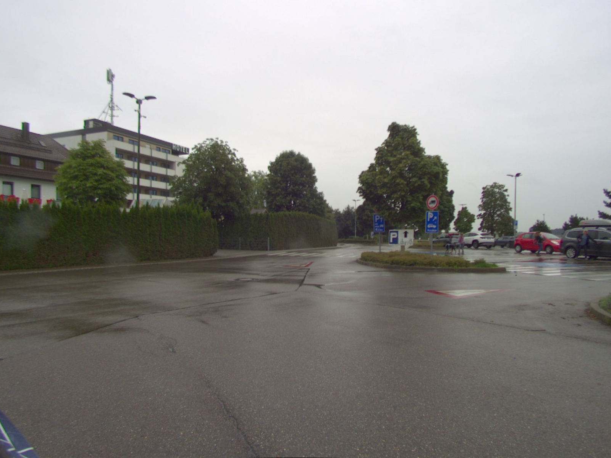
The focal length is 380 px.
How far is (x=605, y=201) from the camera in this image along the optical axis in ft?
184

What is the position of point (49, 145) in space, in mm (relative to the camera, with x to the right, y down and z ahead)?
(-29863, -9437, 43672)

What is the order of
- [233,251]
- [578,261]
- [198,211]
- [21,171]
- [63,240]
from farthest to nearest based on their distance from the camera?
[21,171] > [233,251] > [198,211] > [578,261] > [63,240]

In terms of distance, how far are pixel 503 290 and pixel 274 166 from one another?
37.8 metres

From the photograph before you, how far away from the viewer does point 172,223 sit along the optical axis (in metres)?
21.6

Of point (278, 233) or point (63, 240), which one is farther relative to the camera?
point (278, 233)

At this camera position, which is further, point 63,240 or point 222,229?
point 222,229

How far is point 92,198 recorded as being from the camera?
21267 mm

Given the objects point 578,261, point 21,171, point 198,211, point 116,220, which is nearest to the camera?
point 116,220

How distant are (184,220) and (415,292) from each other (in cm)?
1606

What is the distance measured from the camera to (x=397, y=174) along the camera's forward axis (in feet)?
55.0

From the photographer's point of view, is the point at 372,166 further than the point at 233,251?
No

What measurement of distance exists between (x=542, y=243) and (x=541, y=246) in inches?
164

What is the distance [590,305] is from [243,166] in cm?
2723

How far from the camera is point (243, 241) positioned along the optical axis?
96.9ft

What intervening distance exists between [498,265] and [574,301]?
7613 millimetres

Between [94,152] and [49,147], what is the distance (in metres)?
29.4

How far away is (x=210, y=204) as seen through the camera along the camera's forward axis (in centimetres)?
2923

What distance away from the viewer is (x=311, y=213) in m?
44.4

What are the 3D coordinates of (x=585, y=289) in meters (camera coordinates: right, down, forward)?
(6.91, 1.45, 9.57)

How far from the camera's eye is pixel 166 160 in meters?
75.7

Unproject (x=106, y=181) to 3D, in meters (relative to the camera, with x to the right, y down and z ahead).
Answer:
(-10.84, -2.51, 20.47)

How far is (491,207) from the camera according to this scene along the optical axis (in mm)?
68348
